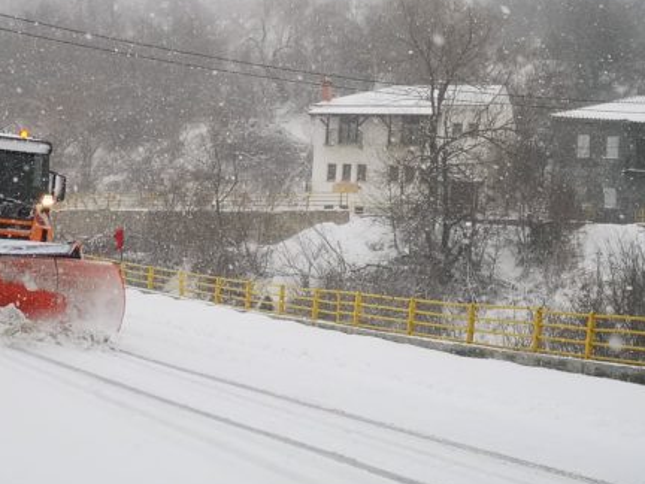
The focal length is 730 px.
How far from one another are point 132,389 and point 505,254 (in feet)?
102

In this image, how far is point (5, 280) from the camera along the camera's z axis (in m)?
10.6

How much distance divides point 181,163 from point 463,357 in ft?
164

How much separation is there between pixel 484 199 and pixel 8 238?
27.2 m

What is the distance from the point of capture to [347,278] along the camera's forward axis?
3351 cm

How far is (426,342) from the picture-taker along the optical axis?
1612cm

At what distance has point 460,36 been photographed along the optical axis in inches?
1202

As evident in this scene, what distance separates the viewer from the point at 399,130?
167ft

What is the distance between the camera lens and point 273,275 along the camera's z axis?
35.7 metres

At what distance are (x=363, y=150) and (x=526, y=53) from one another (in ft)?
119

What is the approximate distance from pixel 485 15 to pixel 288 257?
611 inches

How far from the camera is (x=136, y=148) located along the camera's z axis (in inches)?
2645

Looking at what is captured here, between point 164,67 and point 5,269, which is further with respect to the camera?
point 164,67

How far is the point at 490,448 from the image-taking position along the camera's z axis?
7.91m

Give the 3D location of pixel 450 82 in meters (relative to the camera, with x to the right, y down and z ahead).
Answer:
(5.37, -6.70, 30.33)

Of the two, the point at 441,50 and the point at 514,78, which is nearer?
the point at 441,50

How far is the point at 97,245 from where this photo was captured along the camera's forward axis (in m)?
39.5

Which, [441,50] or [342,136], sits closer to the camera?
[441,50]

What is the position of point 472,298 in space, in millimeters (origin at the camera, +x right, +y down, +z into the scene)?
(6513, 2371, 32322)

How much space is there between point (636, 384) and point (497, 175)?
2510cm

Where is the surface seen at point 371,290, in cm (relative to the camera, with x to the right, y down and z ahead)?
(209, 204, 3196)

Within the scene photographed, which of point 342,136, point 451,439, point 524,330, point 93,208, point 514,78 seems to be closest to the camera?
point 451,439

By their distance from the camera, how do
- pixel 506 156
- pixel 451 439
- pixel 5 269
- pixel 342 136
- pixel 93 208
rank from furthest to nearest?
1. pixel 342 136
2. pixel 93 208
3. pixel 506 156
4. pixel 5 269
5. pixel 451 439
